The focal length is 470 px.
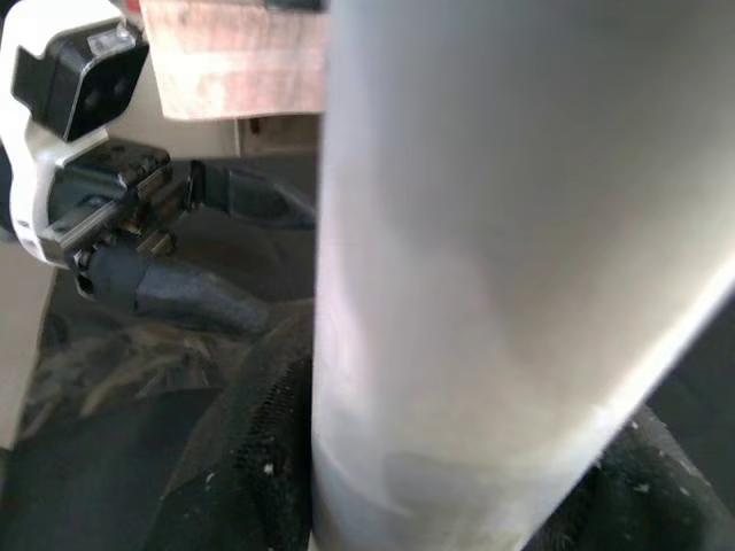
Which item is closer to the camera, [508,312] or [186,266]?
[508,312]

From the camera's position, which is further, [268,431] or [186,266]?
[186,266]

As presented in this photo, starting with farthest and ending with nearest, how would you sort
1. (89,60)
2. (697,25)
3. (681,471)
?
(89,60), (681,471), (697,25)

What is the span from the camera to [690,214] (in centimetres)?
4.5

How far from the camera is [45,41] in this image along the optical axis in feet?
0.542

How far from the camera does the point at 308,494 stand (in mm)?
67

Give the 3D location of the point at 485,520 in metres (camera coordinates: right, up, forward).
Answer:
(0.015, -0.032, 0.059)

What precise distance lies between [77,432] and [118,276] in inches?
3.43

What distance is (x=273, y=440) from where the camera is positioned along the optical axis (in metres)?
0.060

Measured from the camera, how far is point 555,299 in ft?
0.166

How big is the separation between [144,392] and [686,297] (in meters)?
0.235

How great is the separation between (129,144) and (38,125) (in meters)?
0.038

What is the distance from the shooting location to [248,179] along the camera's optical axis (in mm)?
250

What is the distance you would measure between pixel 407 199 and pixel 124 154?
7.91 inches

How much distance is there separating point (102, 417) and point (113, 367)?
0.025 metres

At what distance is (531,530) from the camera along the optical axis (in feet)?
0.210

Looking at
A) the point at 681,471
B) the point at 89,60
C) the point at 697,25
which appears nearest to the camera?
the point at 697,25

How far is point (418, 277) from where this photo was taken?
5.2 cm

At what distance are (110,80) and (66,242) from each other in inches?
2.67

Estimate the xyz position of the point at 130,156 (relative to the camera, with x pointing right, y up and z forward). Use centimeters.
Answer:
(-10.7, 5.1, 20.9)

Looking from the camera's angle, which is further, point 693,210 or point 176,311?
point 176,311

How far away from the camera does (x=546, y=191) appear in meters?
0.045

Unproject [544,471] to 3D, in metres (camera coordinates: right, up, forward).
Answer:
(0.022, -0.025, 0.058)
